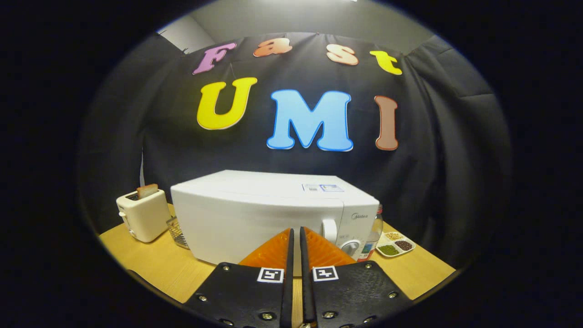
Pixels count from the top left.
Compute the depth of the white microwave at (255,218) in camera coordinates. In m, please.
0.224 m
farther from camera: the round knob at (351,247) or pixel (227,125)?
Pixel (227,125)
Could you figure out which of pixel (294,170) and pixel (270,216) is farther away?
Pixel (294,170)
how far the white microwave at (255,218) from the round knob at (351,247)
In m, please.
0.188 m
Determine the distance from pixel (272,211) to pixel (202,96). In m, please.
0.749 m
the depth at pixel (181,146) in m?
0.579 m
